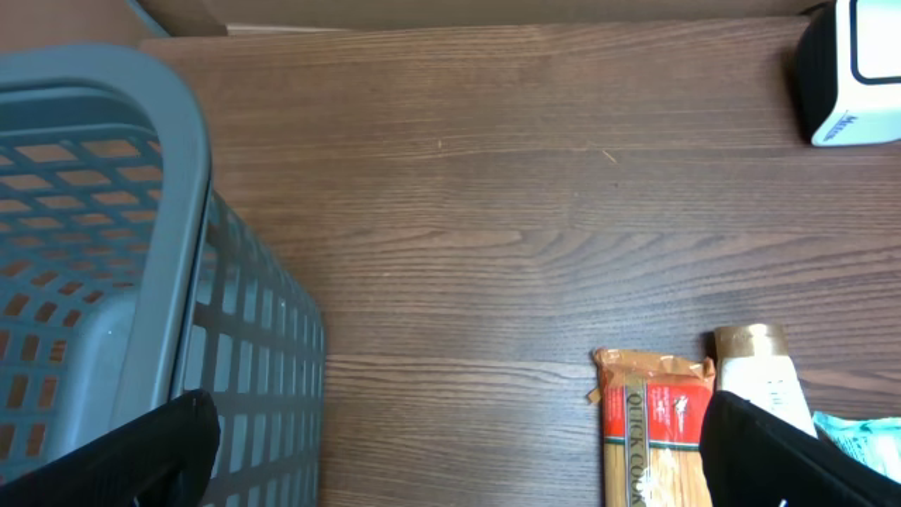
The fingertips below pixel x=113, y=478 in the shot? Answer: No.
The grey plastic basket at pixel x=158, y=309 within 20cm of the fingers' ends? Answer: yes
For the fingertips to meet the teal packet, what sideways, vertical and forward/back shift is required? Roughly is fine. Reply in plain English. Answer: I'd say 31cm to the right, 19cm down and 17cm forward.
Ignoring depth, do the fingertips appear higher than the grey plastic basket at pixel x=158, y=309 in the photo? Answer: No.
